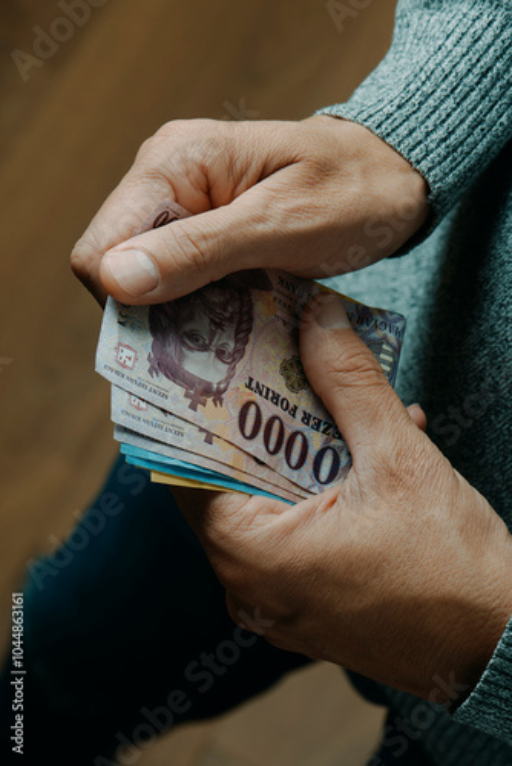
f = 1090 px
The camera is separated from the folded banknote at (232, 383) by 380 mm.
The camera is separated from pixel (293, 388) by 391 mm.
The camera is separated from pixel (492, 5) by 388 mm.
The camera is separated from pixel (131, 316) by 359 mm.
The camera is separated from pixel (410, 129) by 383 mm.
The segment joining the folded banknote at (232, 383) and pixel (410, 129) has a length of 110 mm.
